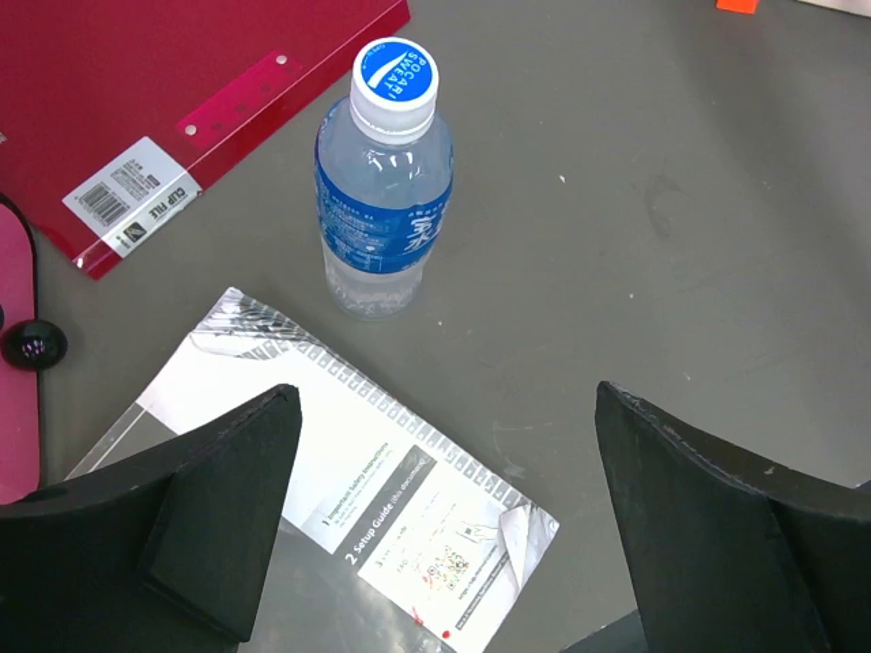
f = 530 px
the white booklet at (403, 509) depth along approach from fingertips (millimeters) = 43
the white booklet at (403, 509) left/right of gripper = left
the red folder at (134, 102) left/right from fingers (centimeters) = left 22
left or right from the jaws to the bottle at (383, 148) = left
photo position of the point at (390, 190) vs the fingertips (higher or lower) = higher
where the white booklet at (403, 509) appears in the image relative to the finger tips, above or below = below
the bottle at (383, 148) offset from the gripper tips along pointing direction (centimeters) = 9
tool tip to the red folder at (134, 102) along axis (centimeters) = 28
